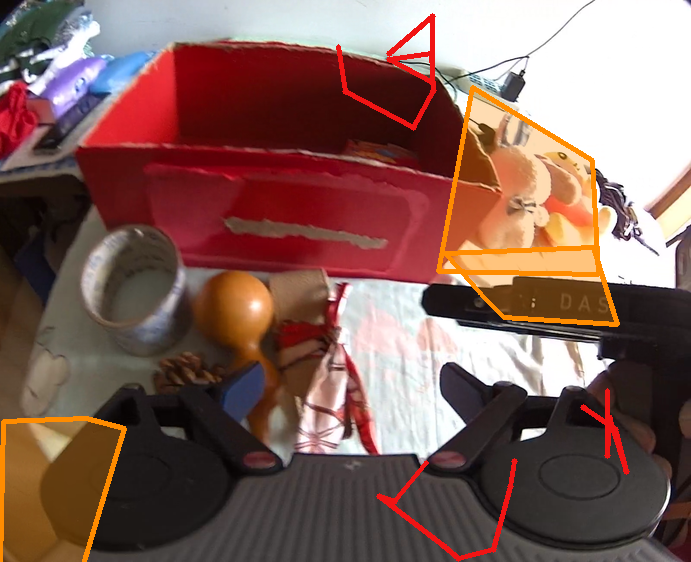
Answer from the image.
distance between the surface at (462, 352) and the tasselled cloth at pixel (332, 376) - 13.5 centimeters.
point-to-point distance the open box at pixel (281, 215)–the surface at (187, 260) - 10.1 centimeters.
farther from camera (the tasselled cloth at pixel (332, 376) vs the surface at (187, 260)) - The surface at (187, 260).
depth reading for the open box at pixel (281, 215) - 21.2 centimeters.
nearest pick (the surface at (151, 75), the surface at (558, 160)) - The surface at (151, 75).
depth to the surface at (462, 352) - 28.2 centimeters.
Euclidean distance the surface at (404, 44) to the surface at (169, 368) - 74.2 centimeters.
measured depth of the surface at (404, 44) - 55.9 centimeters.
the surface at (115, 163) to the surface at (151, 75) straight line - 12.9 centimeters.
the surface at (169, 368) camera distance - 19.0 centimeters.
